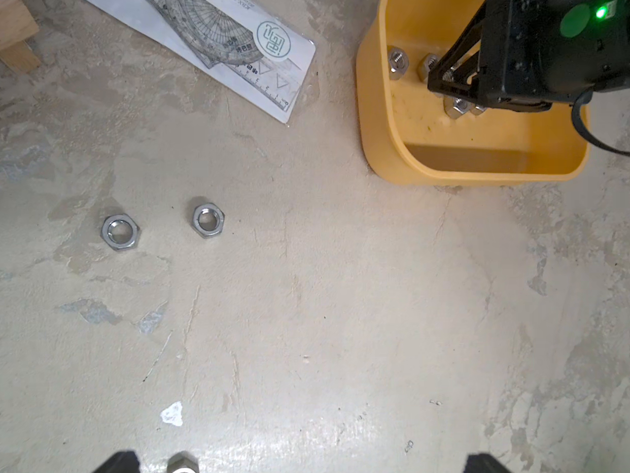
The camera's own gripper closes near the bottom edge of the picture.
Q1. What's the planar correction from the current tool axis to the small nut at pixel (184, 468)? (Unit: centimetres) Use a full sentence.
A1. In gripper coordinates, pointing the fingers straight at the small nut at pixel (184, 468) calls for a shift of 9.1 cm left and 14.6 cm down.

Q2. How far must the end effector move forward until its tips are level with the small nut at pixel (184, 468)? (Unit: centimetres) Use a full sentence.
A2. Along where the gripper points, the separation between its tips and the small nut at pixel (184, 468) is 10.5 cm.

